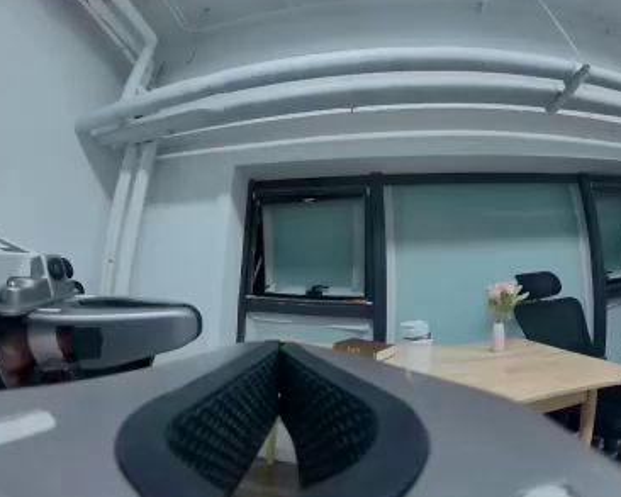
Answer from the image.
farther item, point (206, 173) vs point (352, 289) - Point (352, 289)
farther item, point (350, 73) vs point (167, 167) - Point (167, 167)
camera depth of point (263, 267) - 2.03 m
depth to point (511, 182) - 1.63 m
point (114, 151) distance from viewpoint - 1.69 m
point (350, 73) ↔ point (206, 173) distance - 1.15 m
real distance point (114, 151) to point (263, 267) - 1.62 m
